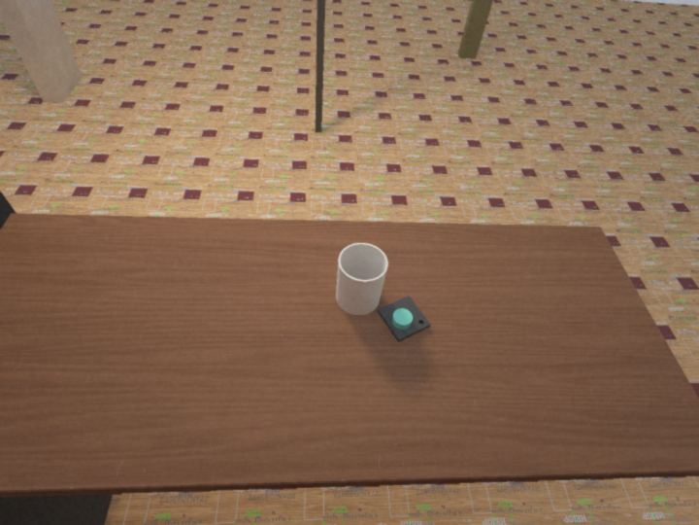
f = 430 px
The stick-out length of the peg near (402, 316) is 1.4 cm.
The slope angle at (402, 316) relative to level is 0°.
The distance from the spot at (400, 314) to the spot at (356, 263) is 12.1 cm.
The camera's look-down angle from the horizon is 50°.
